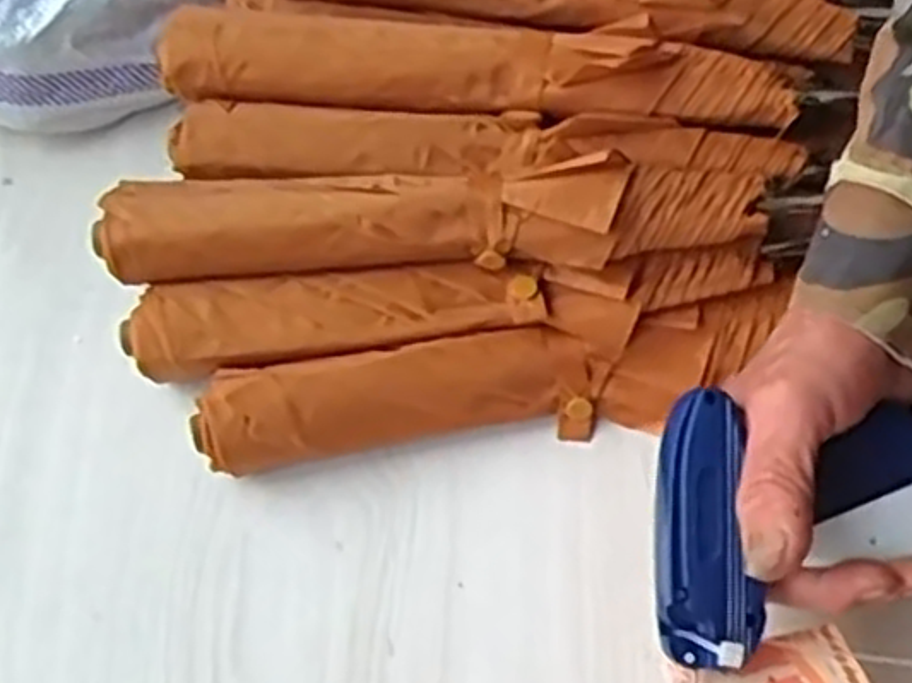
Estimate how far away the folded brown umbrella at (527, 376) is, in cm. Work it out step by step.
Edges: (191, 441), (764, 341)
Physical size ~ 27.1 cm
Apparent size = sqrt((764 - 191)**2 + (441 - 341)**2) = 582 px
Focal length ~ 1110 px
Depth = focal length * physical size / apparent size = 1110 * 27.1 / 582 = 51.7 cm
